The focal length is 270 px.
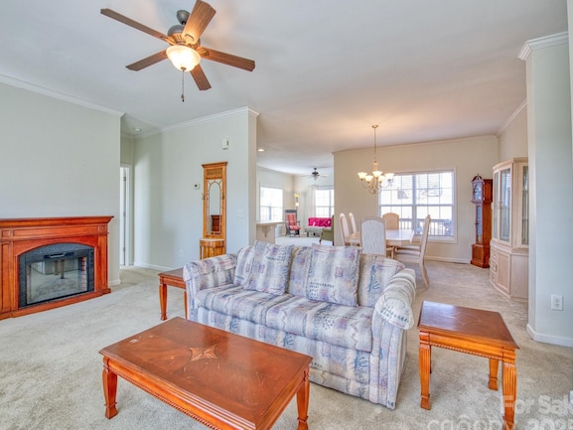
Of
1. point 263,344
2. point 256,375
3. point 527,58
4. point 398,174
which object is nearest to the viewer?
point 256,375

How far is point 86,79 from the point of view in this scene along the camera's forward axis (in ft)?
10.2

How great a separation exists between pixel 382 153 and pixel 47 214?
256 inches

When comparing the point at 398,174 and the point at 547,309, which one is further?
the point at 398,174

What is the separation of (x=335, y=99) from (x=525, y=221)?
9.57 ft

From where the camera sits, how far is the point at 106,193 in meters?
4.01

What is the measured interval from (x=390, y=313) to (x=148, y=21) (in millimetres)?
2783

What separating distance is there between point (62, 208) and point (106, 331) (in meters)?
1.99

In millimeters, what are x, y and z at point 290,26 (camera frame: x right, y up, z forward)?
(33, 1550, 2219)

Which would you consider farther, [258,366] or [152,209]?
[152,209]

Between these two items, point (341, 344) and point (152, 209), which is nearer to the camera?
point (341, 344)

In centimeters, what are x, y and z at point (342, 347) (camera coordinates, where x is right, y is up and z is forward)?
(35, -82, 167)

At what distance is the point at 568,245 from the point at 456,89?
7.12ft

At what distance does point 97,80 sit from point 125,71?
1.63 ft

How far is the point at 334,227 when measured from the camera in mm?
7186

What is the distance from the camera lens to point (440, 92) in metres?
3.51

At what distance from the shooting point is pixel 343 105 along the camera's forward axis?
3934 mm

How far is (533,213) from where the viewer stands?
243 centimetres

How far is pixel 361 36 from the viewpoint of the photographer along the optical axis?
235cm

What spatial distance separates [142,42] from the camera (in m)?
2.43

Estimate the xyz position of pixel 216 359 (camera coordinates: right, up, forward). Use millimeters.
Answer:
(-348, -727, 1347)

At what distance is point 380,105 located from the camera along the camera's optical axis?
12.9 ft

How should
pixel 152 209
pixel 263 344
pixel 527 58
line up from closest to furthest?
pixel 263 344 → pixel 527 58 → pixel 152 209
